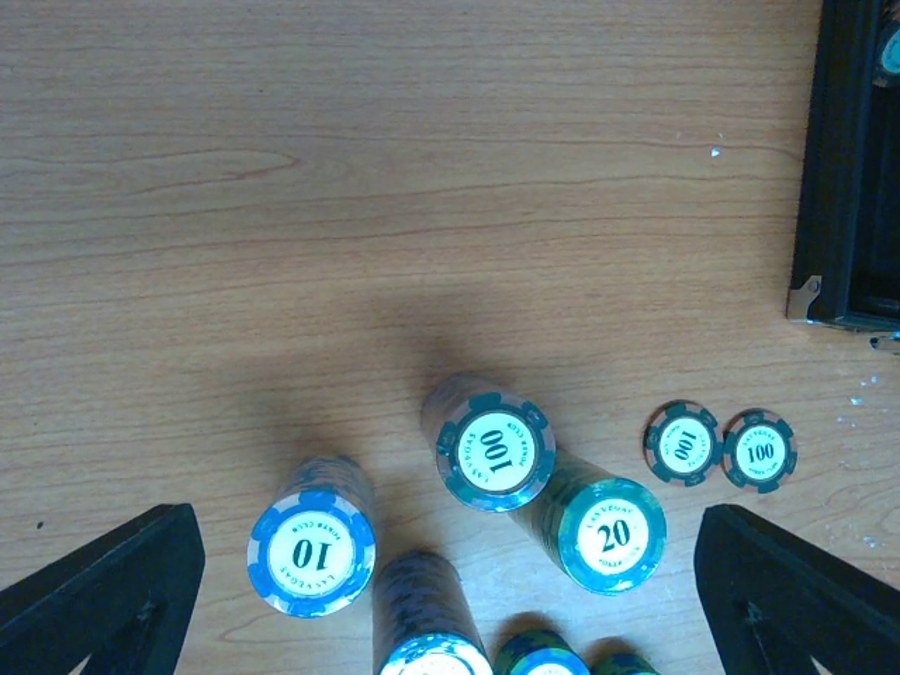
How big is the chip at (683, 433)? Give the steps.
True size ≈ 4.0 cm
Edge pixels: (683, 401), (683, 485)
Size in pixels = 485 − 401 = 84 px
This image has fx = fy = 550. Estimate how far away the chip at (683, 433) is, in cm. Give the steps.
Distance from the camera = focal length × true size / size in pixels = 550 × 4.0 / 84 = 26.2 cm
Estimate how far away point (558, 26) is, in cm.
25.6
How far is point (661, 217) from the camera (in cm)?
26.2
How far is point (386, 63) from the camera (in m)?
0.24
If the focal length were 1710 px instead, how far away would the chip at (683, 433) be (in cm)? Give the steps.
Distance from the camera = focal length × true size / size in pixels = 1710 × 4.0 / 84 = 81.4 cm
